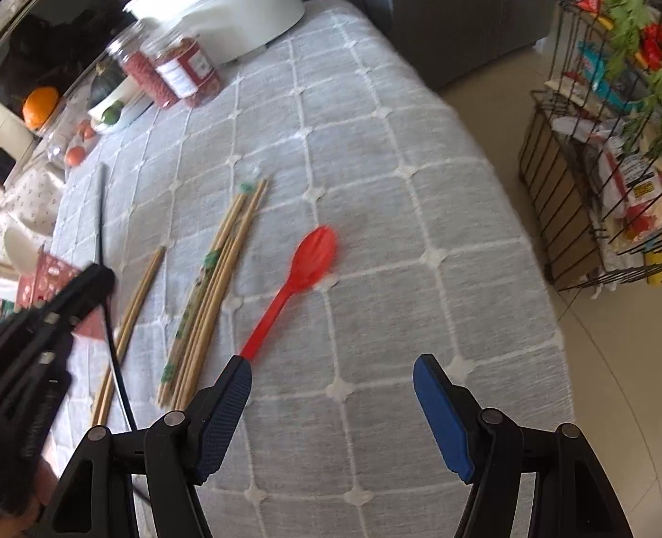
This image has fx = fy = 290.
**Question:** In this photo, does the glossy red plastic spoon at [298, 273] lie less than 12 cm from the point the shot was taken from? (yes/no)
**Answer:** No.

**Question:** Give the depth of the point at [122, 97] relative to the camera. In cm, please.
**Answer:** 29.3 cm.

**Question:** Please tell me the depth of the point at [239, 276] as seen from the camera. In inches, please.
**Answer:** 8.3 in.

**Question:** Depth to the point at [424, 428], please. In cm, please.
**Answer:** 14.4 cm.

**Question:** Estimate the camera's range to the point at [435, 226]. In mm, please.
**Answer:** 183 mm.

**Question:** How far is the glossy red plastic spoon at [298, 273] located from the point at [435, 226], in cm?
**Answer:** 9.6 cm.

